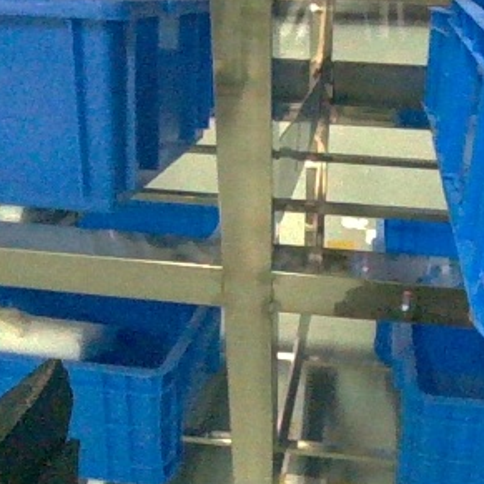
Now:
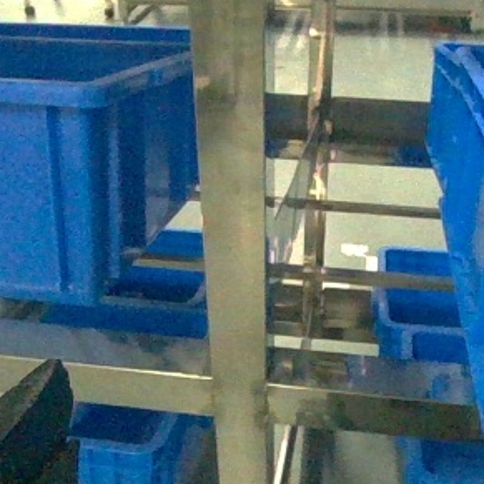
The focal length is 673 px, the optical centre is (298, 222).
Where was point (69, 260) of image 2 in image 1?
[89, 169]
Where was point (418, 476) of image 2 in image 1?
[414, 397]
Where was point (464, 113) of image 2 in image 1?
[455, 45]
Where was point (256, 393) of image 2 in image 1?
[263, 282]
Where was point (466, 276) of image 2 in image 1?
[457, 191]
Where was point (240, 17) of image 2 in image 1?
out of view
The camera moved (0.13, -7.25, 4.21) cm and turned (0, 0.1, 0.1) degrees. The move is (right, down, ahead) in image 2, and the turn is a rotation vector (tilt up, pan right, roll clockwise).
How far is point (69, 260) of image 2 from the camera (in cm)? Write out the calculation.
In image 1: (89, 169)
Lens distortion: small
Without the rotation = (89, 169) rotated by (0, -0.1, -0.1) degrees = (88, 169)
Disparity in y = 169 - 260 = -91 px
Pixels from centre = 169 - 222 = -53 px
Depth = (focal length * move down - pixels from centre * move ahead) / disparity = (673 * (-7.25) - (-53) * 4.21) / (-91) = (-4879.25 - (-223.13)) / (-91) = -4656.12 / (-91) = 51.2 cm
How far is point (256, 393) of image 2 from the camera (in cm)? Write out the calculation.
In image 1: (263, 282)
Lens distortion: small
Without the rotation = (263, 282) rotated by (0, -0.1, -0.1) degrees = (262, 282)
Disparity in y = 282 - 393 = -111 px
Pixels from centre = 282 - 222 = 60 px
Depth = (focal length * move down - pixels from centre * move ahead) / disparity = (673 * (-7.25) - 60 * 4.21) / (-111) = (-4879.25 - 252.6) / (-111) = -5131.85 / (-111) = 46.2 cm
